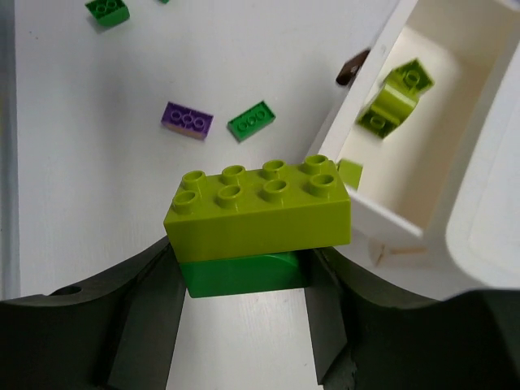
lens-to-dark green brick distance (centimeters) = 12
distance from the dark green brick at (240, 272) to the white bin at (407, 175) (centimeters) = 23
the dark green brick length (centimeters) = 5
